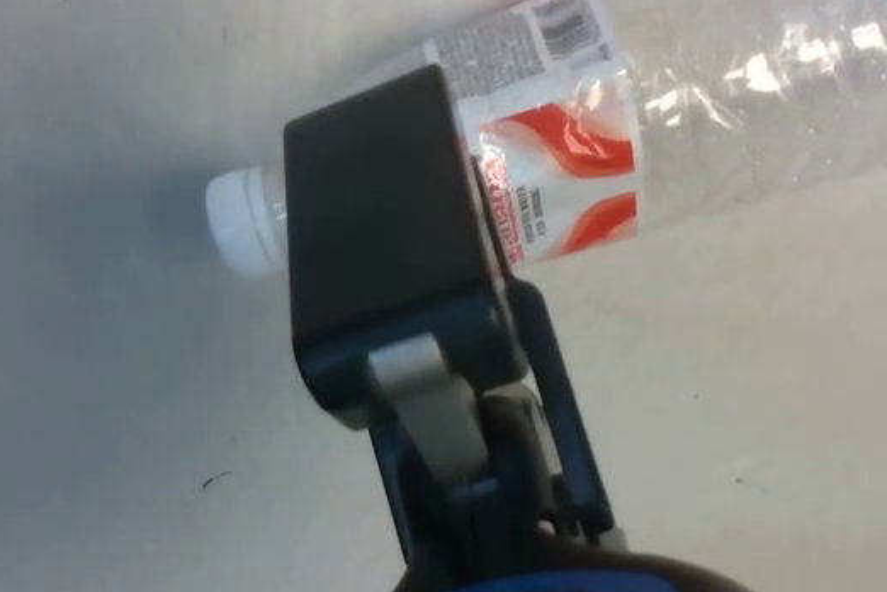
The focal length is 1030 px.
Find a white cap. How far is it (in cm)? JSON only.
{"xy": [238, 211], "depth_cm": 30.2}
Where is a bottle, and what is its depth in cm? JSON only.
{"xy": [621, 118], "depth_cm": 26.6}
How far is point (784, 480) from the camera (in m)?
0.452
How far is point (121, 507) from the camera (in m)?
0.443
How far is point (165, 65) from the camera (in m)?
0.313
